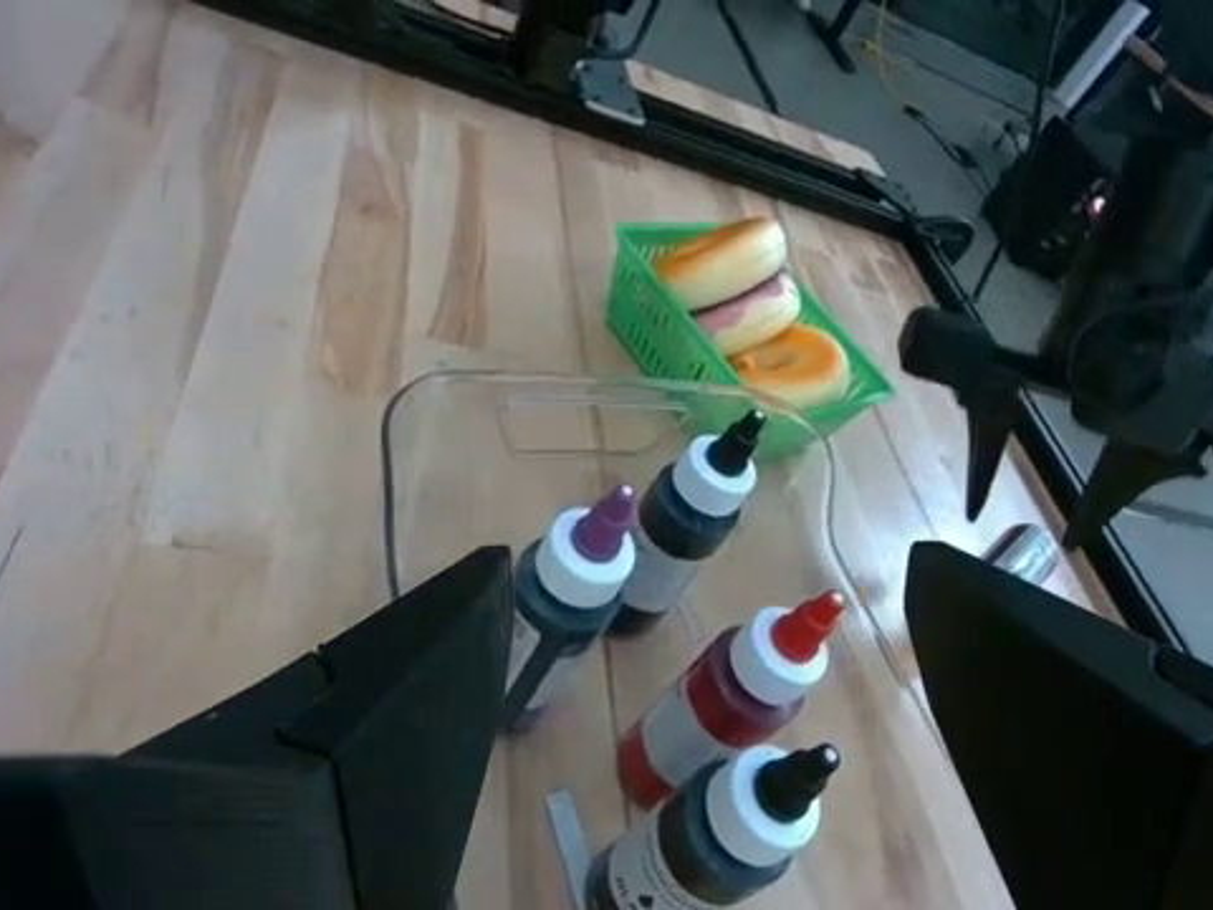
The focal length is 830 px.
Asked which side of the cap at 761,837 the purple-capped bottle at 574,564 is on, which answer would be a lie, right or left?
[1] left [2] right
Answer:
2
To drag the cap at 761,837 away from the purple-capped bottle at 574,564, should I pull it rightward in the picture?
[1] no [2] yes
Answer:
2
Reading the image from its top edge downward, does the cap at 761,837 come before the purple-capped bottle at 574,564?
[1] yes [2] no
Answer:
2
